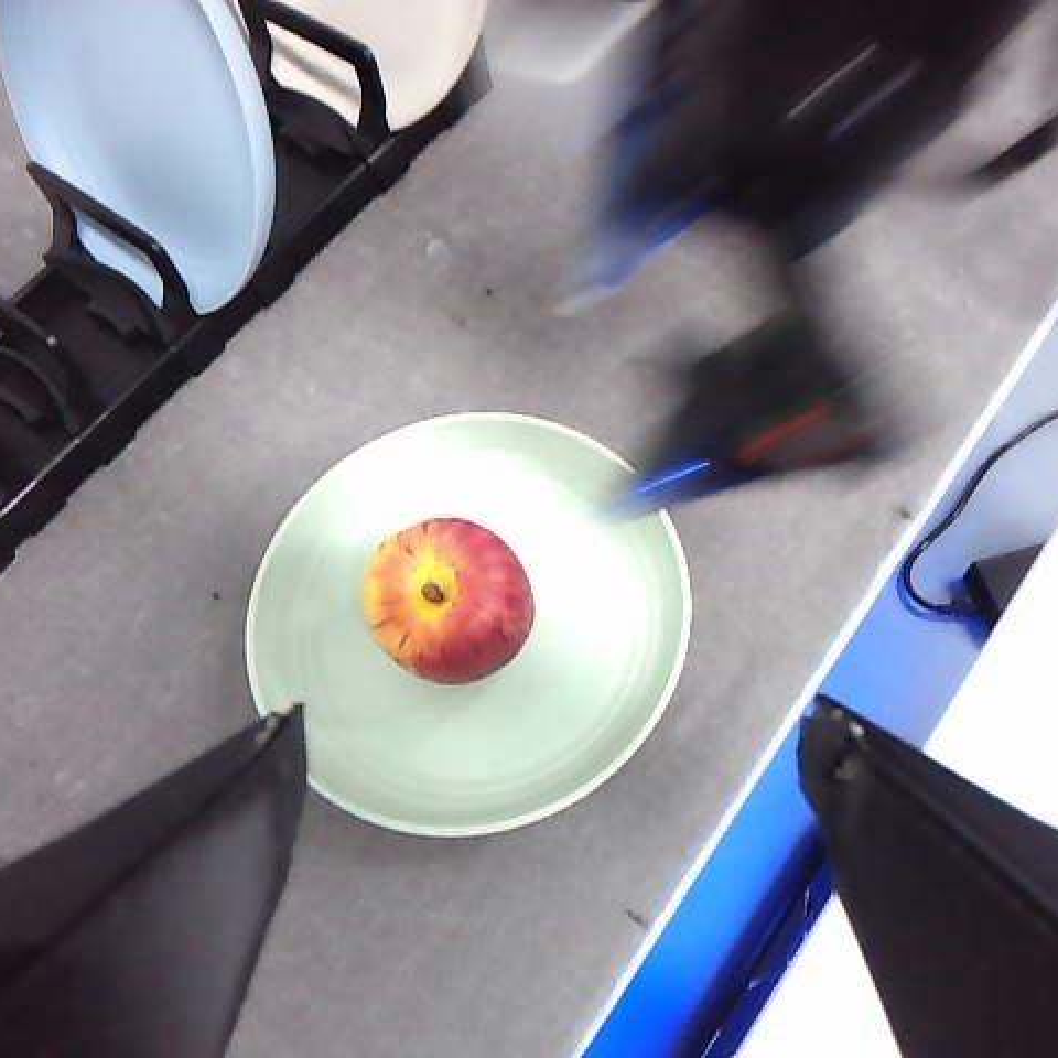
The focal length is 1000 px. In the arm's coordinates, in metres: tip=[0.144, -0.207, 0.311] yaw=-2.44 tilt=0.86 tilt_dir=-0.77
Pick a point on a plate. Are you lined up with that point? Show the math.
Plate: pixel (563, 730)
Where the gripper would land, going straight down: (647, 962)
Offset right in the picture ≈ -0.033 m
Offset up in the picture ≈ 0.092 m
Picture right, in the arm's axes = (cos(yaw), sin(yaw)) = (cos(-2.44), sin(-2.44)) = (-0.764, -0.645)
Picture up, in the arm's axes = (-sin(yaw), cos(yaw)) = (0.645, -0.764)
Move = offset right · picture right + offset up · picture up = -0.033 · (-0.764, -0.645) + 0.092 · (0.645, -0.764) = (0.085, -0.049) m
Goal = tip + move = (0.144, -0.207) + (0.085, -0.049) = (0.229, -0.256) m
Length of the move = √(0.085² + (-0.049)²) = 0.098 m
Lined up (within 0.02 m)? 0.098 ≥ 0.02, so no
